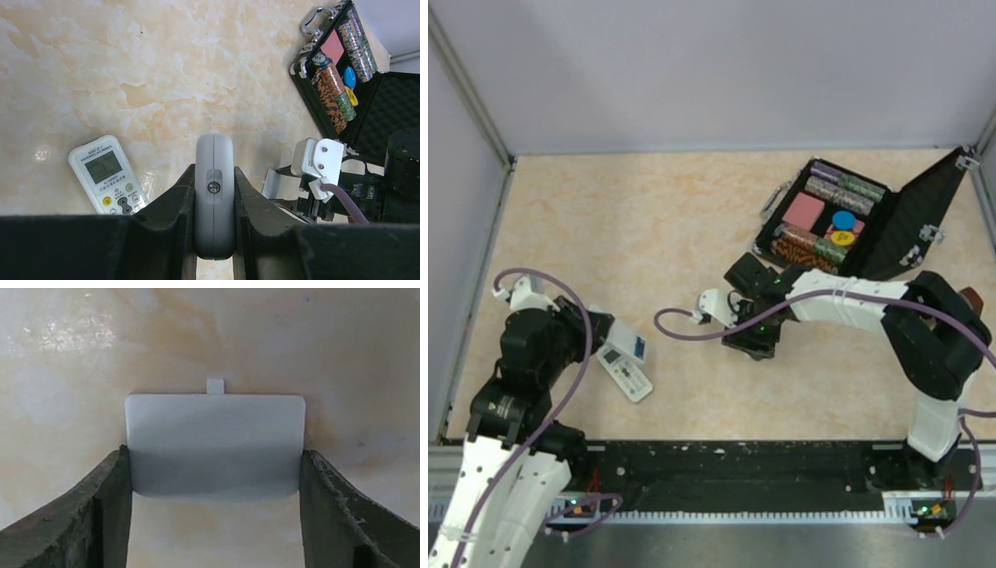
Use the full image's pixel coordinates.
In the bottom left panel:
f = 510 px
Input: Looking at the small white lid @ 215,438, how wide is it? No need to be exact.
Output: 50 millimetres
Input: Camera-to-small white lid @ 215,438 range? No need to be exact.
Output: 145 millimetres
